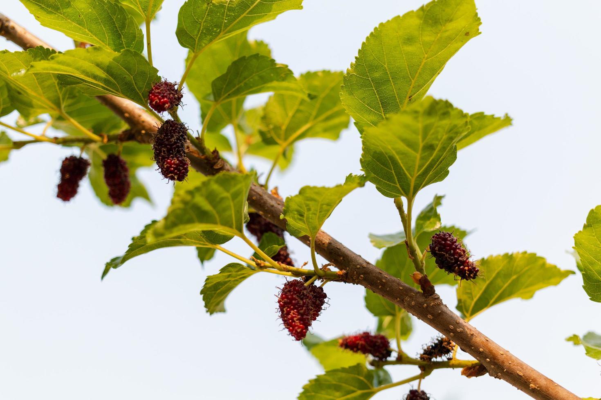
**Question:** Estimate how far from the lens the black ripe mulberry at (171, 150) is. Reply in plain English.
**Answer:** From the lens, the black ripe mulberry at (171, 150) is about 316 mm away.

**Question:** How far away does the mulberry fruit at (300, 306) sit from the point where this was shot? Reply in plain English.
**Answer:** The estimated depth of the mulberry fruit at (300, 306) from the camera is 312 mm.

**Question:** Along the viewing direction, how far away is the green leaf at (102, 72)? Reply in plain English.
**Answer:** Relative to the camera, the green leaf at (102, 72) sits at a depth of 320 mm.

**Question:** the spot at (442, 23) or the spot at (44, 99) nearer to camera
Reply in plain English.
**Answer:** Comparing the spot at (442, 23) with the spot at (44, 99), the nearer to the camera is the spot at (442, 23).

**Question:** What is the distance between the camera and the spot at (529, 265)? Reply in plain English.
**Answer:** The spot at (529, 265) sits 368 mm from the camera.

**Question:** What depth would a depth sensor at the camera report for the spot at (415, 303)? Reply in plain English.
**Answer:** From where the picture was taken, the spot at (415, 303) is about 330 mm away.

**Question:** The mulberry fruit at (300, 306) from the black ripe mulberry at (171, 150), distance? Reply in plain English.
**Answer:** The 3D distance between the mulberry fruit at (300, 306) and the black ripe mulberry at (171, 150) comes to 80 mm.

